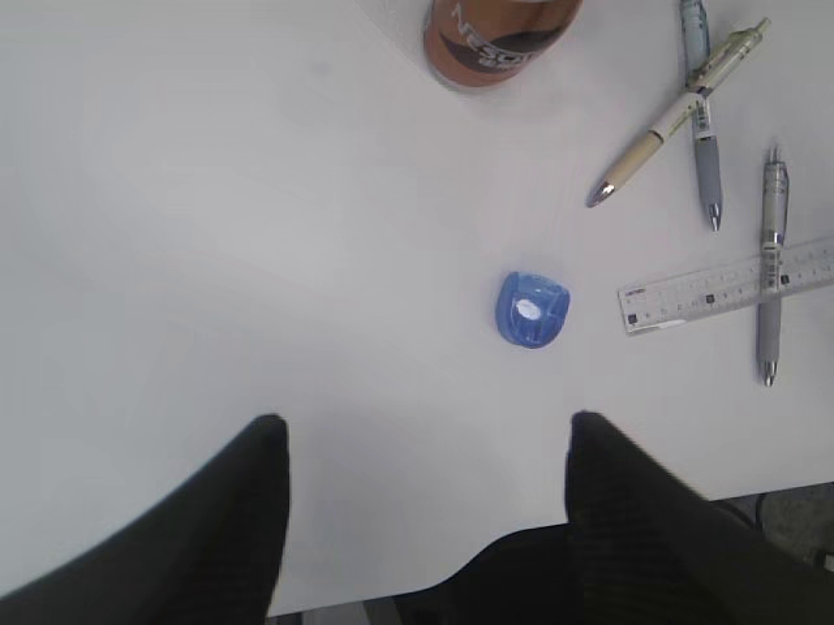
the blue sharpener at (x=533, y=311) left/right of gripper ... right
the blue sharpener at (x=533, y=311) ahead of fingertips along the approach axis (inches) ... 9
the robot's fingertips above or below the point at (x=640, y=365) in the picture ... below
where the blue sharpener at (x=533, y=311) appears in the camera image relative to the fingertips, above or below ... above
